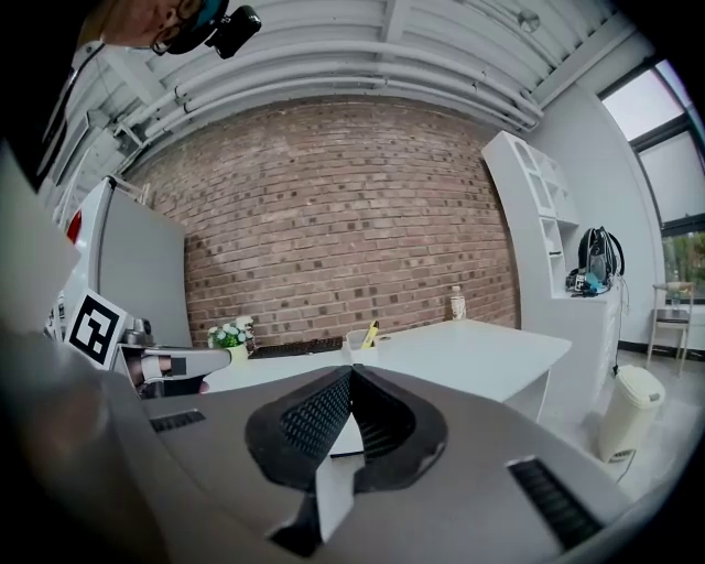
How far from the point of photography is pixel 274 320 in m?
0.78

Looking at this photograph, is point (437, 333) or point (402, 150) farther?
point (402, 150)

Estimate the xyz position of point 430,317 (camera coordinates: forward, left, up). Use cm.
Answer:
(85.5, -41.5, -19.0)

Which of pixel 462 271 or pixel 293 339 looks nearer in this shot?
pixel 293 339

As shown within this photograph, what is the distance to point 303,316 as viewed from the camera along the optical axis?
79.9cm

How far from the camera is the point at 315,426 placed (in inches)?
2.55

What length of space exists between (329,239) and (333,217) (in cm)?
12.2

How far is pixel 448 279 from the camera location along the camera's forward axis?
34.43 inches

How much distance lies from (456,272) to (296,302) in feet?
2.95

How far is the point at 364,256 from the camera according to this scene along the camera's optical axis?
0.84 meters

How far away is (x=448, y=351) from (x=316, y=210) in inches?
33.98

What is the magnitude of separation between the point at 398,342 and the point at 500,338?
15.60 inches

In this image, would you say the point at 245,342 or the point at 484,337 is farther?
the point at 245,342

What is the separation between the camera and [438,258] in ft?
2.87

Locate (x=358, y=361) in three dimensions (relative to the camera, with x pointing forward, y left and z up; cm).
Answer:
(49.8, -1.3, -25.0)

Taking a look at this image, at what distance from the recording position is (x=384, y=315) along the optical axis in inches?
32.83

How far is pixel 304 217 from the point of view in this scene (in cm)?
81.6
